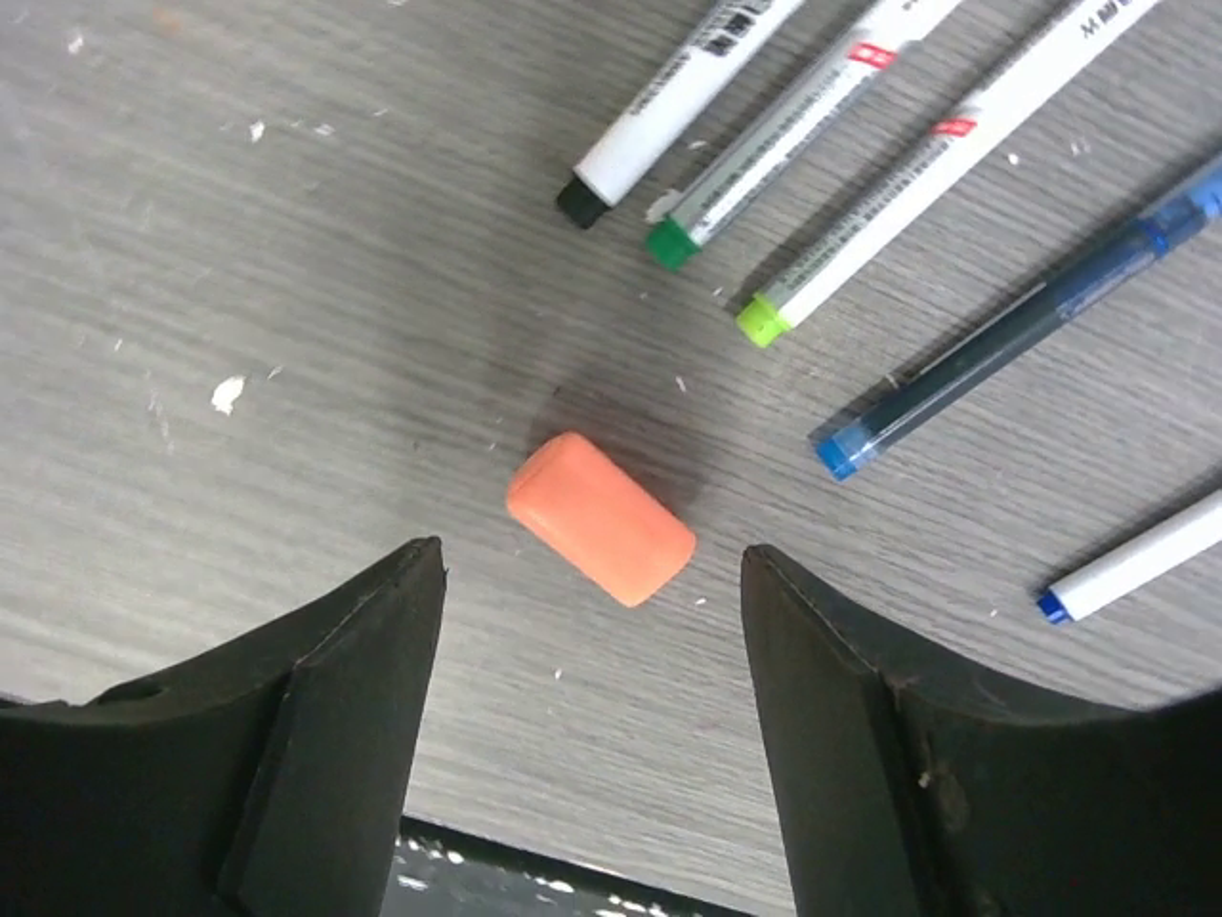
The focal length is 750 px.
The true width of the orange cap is 0.02 m.
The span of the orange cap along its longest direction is 0.04 m.
